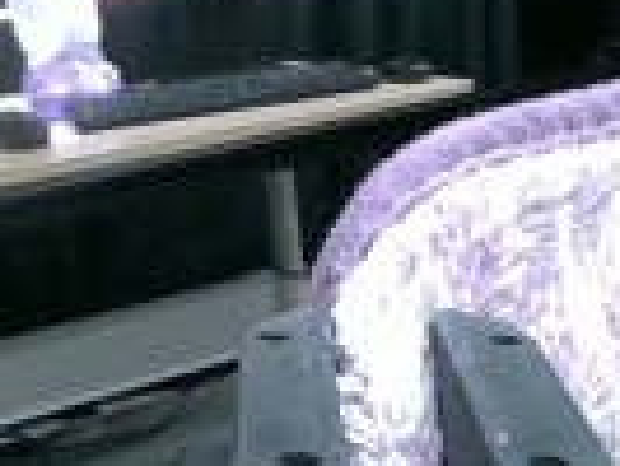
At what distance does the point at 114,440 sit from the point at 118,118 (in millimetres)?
924

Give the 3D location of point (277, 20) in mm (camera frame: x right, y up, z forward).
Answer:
(-61, 378, 1877)

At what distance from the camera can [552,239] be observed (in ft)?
0.395

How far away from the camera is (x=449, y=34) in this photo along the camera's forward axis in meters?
1.976

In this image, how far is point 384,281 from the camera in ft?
0.357

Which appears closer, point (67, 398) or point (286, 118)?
point (286, 118)

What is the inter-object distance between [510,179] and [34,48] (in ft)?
4.796

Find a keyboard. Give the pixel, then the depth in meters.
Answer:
(249, 90), 1.459 meters

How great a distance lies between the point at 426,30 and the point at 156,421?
975 millimetres

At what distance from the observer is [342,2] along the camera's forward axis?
6.281 ft

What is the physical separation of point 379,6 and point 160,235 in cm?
63.8

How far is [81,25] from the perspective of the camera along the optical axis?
1.512m

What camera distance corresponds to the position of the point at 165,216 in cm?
212.2

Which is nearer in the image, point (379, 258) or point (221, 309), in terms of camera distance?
point (379, 258)

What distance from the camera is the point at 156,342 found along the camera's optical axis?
1.781 meters

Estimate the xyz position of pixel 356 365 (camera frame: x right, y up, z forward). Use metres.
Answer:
(0.005, -0.013, 0.100)

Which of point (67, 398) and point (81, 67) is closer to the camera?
point (81, 67)

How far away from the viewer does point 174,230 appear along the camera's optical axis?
7.009 ft
